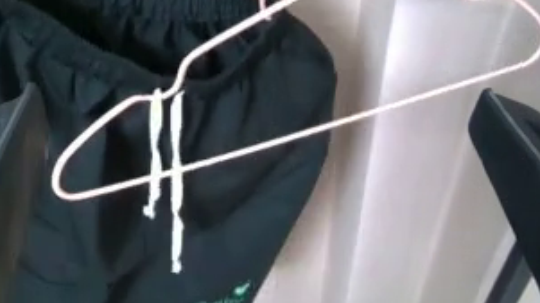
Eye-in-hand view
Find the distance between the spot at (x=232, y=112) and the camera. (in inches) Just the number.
21.2

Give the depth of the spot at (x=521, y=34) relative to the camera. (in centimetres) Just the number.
63.4

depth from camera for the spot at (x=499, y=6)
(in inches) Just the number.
25.0

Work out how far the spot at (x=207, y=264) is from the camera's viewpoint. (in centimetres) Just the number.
69.4

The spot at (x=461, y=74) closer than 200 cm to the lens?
yes

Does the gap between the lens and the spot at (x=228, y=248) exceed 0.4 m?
yes

